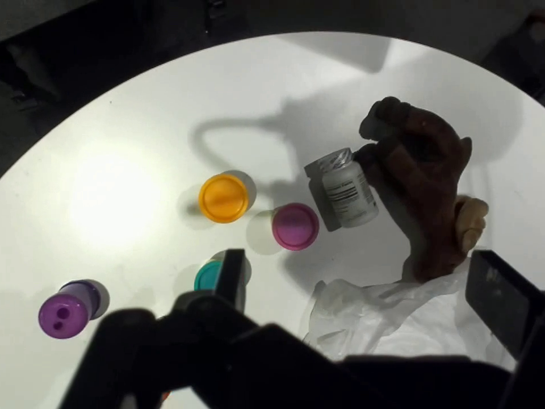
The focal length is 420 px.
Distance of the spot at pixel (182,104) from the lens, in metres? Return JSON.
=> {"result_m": 0.459}
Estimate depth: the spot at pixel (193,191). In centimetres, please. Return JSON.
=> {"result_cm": 47.1}
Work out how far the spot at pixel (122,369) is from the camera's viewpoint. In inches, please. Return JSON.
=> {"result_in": 3.5}
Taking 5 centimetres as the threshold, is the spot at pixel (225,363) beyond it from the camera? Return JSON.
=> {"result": true}
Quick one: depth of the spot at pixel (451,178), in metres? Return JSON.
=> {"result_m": 0.464}
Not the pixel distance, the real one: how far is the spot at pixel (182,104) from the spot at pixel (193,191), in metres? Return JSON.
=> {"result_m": 0.097}
